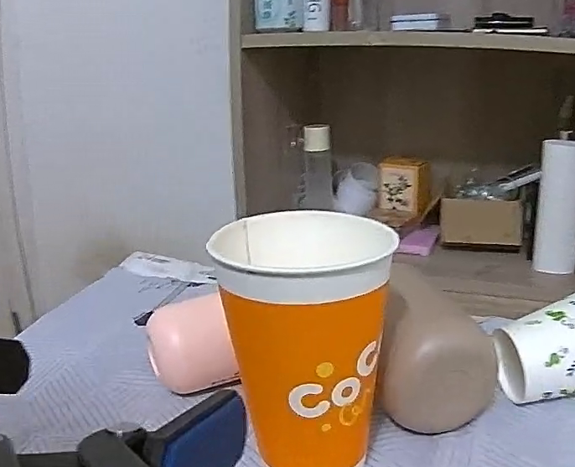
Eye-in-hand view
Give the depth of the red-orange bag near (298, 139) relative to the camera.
I can't spot any red-orange bag.

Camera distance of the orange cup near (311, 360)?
The camera sees the orange cup near (311, 360) at a depth of 0.284 m.

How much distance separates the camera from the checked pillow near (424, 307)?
I can't spot any checked pillow.

